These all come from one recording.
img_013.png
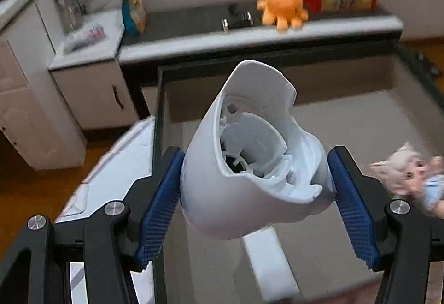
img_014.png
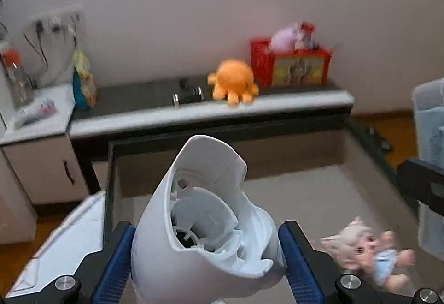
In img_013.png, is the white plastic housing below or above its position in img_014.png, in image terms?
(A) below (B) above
(B) above
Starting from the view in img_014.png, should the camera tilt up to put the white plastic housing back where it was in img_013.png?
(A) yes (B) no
(B) no
